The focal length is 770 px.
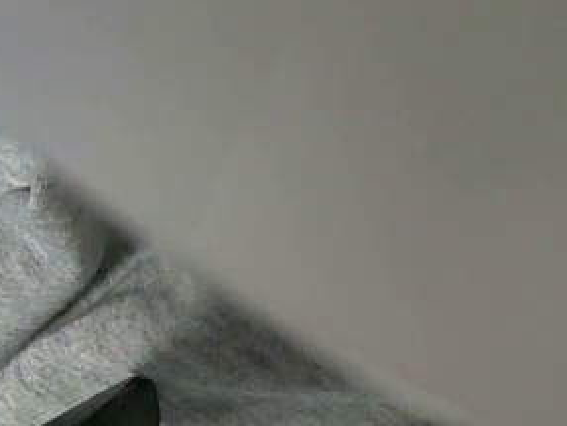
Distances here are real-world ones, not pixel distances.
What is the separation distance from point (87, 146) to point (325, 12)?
0.05m

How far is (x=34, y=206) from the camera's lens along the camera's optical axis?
13.7 centimetres

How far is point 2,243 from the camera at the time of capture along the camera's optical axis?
0.14 m

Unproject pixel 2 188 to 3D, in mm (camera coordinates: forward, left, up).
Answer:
(143, 49, 4)

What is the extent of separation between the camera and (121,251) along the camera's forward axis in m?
0.15

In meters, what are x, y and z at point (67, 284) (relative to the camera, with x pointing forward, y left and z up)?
(0.142, 0.038, -0.013)

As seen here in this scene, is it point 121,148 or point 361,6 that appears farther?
point 121,148

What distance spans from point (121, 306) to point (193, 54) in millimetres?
49

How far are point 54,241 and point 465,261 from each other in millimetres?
70

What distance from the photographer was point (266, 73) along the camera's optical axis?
0.12 m

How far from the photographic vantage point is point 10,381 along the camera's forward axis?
155 millimetres

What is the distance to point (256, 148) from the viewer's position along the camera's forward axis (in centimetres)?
13.1

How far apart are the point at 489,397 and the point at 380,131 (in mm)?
53

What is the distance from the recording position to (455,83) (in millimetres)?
115

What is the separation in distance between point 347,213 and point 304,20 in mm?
31

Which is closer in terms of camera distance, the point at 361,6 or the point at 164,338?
the point at 361,6

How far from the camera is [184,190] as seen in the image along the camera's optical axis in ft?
0.46

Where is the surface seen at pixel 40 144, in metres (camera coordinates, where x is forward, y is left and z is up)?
(0.145, 0.043, 0.012)

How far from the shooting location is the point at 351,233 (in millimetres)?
131
